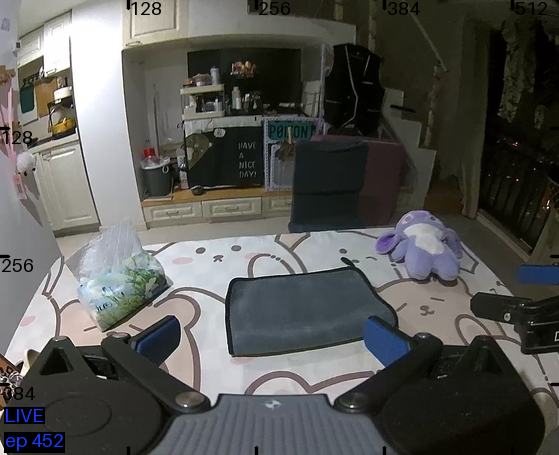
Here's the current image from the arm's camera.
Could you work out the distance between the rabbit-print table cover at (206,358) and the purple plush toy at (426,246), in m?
0.52 m
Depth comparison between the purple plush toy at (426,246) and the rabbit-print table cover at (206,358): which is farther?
The purple plush toy
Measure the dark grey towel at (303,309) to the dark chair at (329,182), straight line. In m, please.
0.95 m
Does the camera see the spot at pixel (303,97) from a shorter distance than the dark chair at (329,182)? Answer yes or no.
No
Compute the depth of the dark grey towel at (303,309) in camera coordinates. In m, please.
0.49 m
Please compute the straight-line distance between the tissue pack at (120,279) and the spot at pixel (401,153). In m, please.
2.09 m
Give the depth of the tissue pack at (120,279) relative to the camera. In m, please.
0.44 m
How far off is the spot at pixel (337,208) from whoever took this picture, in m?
1.43 m
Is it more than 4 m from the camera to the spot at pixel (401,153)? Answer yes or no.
No
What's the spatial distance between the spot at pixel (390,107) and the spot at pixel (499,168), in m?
1.49 m
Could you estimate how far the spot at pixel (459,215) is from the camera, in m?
2.61 m
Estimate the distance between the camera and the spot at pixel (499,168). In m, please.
2.23 m
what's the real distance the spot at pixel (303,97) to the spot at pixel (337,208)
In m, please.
1.32 m
